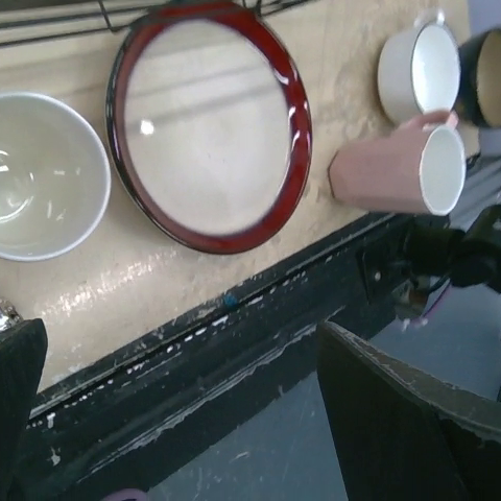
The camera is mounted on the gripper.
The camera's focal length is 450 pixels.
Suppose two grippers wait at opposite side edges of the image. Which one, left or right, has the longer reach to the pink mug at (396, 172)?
left
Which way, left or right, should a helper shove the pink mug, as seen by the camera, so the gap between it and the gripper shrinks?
left
